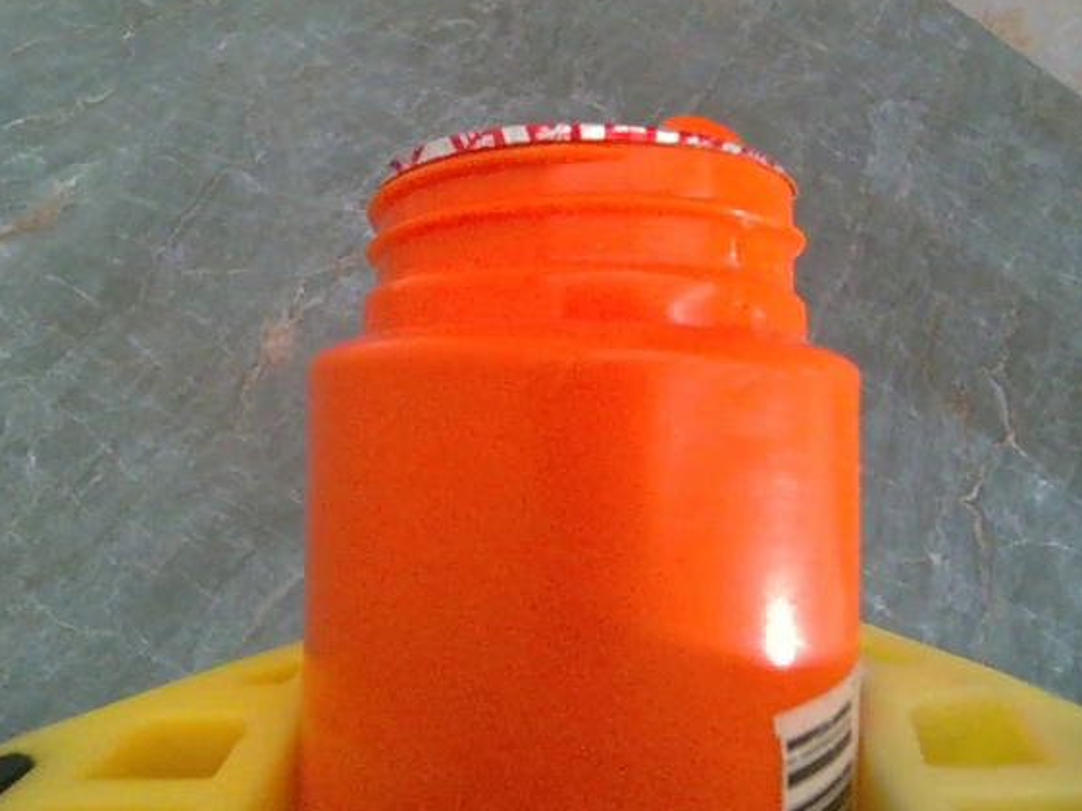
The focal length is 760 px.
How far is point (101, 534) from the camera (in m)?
0.22
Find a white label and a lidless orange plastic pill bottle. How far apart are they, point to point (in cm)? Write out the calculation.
White label: pixel (819, 734), depth: about 5.7 cm
Lidless orange plastic pill bottle: pixel (584, 451), depth: about 5.2 cm
Offset in the image plane: about 2.8 cm
Depth offset = 5.7 - 5.2 = 0.5 cm
Straight-line distance = sqrt(offset in the image plane^2 + depth offset^2) = sqrt(2.8^2 + 0.5^2) = 2.8 cm
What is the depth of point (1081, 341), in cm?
38.4
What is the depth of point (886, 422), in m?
0.32
